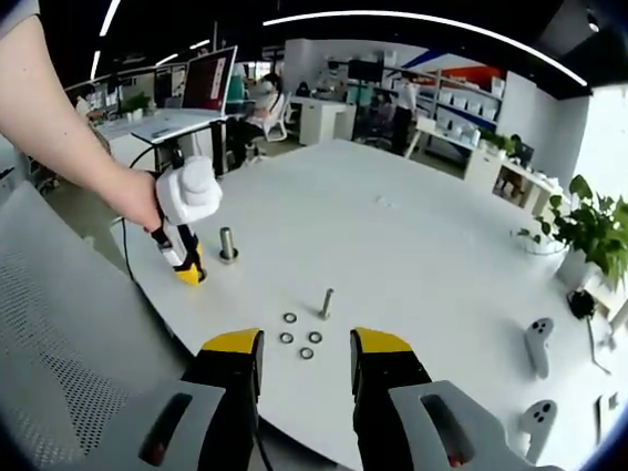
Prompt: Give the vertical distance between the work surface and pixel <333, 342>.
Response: roughly 0 millimeters

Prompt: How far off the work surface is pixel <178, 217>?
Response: roughly 142 millimeters

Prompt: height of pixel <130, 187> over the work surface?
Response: roughly 186 millimeters

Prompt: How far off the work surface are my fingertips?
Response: roughly 165 millimeters

